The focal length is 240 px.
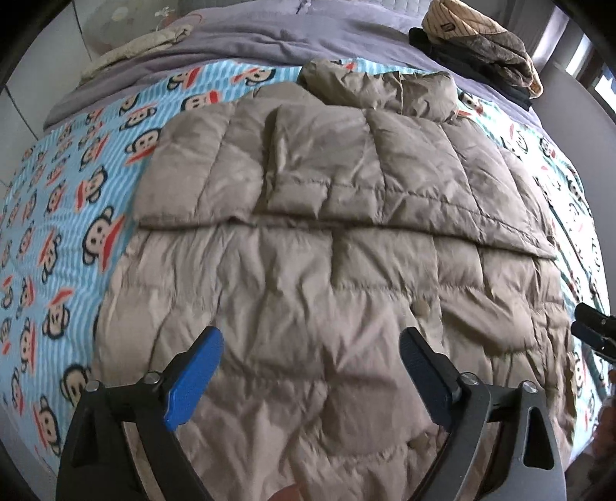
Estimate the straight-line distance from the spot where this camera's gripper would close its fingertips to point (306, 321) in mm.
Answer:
26

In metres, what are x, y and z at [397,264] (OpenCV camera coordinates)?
(0.068, 0.001, 0.176)

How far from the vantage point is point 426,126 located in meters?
0.209

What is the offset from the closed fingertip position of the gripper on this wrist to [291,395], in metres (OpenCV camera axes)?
(-0.012, 0.052, 0.008)

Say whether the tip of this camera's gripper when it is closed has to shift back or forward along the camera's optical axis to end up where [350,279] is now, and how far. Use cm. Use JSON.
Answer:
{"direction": "forward", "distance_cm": 4.1}

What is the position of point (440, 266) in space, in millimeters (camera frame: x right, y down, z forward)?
(110, 3, 179)

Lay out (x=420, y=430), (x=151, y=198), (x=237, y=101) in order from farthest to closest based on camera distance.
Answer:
1. (x=237, y=101)
2. (x=151, y=198)
3. (x=420, y=430)

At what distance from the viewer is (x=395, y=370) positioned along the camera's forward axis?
0.140 m

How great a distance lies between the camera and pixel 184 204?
0.180m

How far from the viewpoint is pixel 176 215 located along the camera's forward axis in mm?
178

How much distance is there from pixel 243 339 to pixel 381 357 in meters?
0.094

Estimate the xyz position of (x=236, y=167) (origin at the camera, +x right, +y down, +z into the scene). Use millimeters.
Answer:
(-66, -86, 195)

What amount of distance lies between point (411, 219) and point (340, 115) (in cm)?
13.0

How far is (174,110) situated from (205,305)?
33.6 cm

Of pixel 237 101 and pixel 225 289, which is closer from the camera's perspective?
pixel 225 289

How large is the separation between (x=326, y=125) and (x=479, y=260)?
198mm

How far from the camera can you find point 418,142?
19.5cm

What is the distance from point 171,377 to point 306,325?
0.099m

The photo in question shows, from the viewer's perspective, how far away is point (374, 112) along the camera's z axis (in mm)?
211

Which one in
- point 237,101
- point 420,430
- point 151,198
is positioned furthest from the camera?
point 237,101

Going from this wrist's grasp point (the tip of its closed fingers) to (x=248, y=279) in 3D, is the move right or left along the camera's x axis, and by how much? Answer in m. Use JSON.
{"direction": "left", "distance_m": 0.045}

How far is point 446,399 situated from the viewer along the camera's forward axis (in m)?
0.060

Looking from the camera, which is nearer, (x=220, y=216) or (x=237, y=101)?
(x=220, y=216)

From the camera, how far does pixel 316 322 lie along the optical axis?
0.156m

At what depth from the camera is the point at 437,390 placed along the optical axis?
67 mm

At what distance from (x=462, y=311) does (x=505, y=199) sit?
0.135 metres

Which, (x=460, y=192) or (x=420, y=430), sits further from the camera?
(x=460, y=192)
